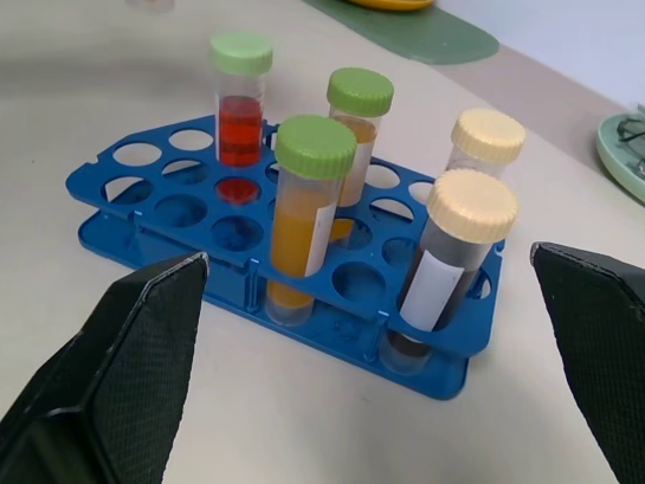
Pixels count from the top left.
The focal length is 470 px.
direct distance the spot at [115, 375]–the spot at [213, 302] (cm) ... 19.9
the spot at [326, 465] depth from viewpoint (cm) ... 20.8
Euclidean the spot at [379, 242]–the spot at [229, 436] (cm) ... 12.2
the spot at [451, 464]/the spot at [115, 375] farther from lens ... spot at [451, 464]
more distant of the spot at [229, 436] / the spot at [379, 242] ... spot at [379, 242]
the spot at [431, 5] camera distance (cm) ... 72.4
